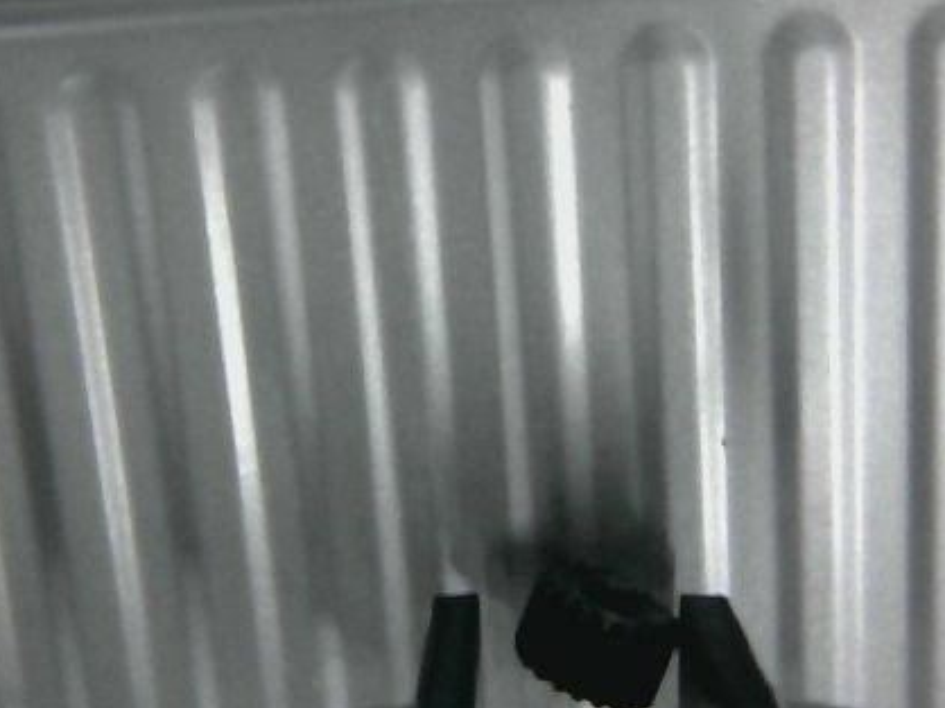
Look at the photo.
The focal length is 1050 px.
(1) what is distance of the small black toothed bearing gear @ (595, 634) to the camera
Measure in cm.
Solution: 14.7
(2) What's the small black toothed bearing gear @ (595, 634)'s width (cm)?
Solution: 2.2
